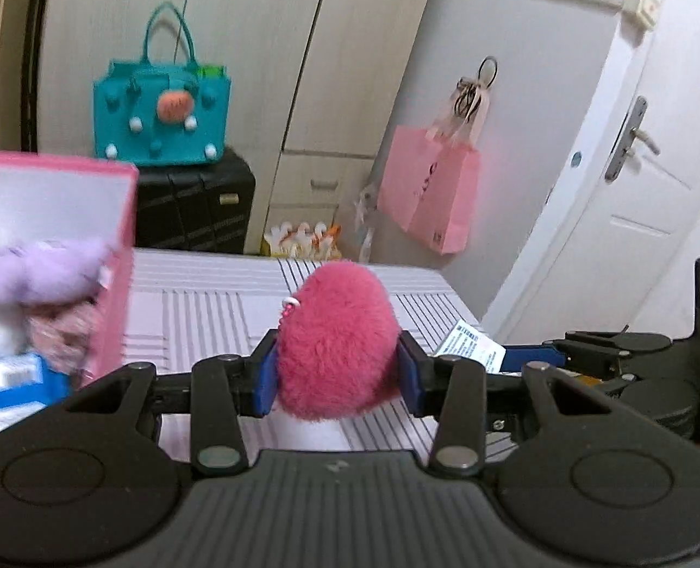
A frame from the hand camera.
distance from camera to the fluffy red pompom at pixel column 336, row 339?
The fluffy red pompom at pixel column 336, row 339 sits about 13.7 centimeters away.
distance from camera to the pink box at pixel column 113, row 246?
The pink box at pixel column 113, row 246 sits about 20.9 centimeters away.
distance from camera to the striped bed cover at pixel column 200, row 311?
The striped bed cover at pixel column 200, row 311 sits about 34.4 centimeters away.
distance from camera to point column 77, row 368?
Point column 77, row 368 sits about 22.6 centimeters away.
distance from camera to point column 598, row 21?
Point column 598, row 21 sits about 58.3 centimeters away.
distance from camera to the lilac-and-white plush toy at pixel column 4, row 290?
The lilac-and-white plush toy at pixel column 4, row 290 sits about 17.3 centimeters away.
